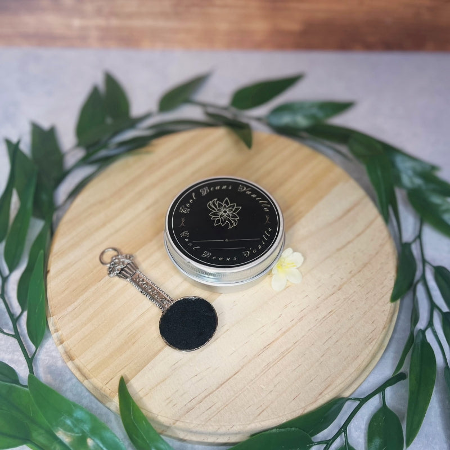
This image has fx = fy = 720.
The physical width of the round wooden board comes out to 19.9 centimetres.
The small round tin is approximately 6.9 centimetres in width.
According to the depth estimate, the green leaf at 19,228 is 46.4 centimetres from the camera.
